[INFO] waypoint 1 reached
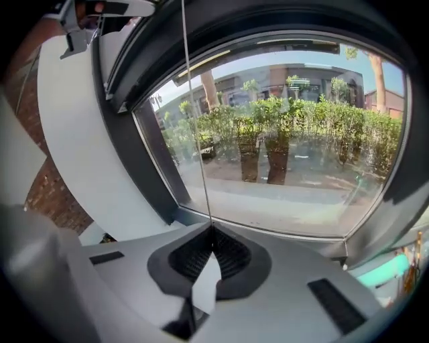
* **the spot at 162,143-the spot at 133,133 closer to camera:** spot at 133,133
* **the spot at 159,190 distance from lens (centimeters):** 49.6
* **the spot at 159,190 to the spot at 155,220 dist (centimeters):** 18.6
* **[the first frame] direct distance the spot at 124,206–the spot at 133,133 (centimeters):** 34.0
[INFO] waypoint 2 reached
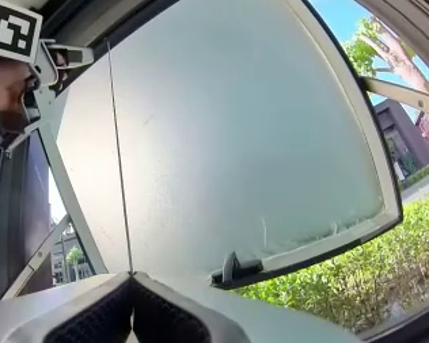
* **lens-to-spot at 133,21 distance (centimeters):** 26.9
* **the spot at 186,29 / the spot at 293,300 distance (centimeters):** 112.2
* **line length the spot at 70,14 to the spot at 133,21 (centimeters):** 34.3
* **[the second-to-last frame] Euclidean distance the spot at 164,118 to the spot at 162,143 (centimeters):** 12.4
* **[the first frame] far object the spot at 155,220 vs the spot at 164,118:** spot at 155,220
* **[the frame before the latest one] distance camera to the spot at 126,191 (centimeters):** 37.8
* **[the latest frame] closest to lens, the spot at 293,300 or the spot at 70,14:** spot at 70,14
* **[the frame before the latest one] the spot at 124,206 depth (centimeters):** 37.1
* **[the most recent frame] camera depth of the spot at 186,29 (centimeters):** 46.6
